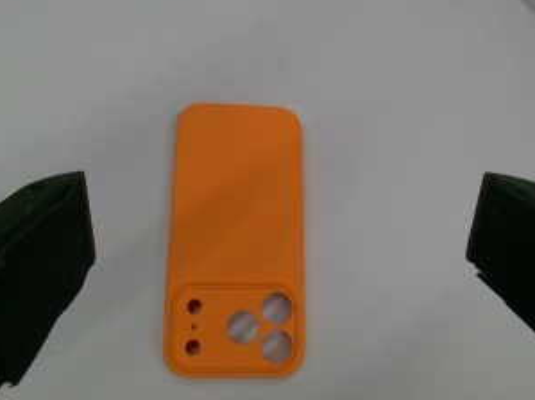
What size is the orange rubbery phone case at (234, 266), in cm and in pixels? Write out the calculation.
Physical size ~ 15.1 cm
Edges: (234, 106), (234, 375)
Size in pixels = 375 - 106 = 269 px
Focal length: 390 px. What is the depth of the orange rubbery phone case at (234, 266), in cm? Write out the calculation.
Depth = focal length * physical size / size in pixels = 390 * 15.1 / 269 = 21.9 cm
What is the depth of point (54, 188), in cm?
7.6
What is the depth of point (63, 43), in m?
0.246
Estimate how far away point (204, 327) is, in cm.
20.2
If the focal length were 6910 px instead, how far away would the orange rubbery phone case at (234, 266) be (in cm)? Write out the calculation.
Depth = focal length * physical size / size in pixels = 6910 * 15.1 / 269 = 387.9 cm
